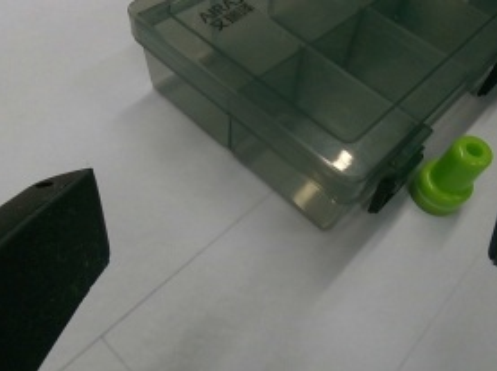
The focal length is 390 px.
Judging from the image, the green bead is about 40 millimetres long.
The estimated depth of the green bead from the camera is 181 millimetres.
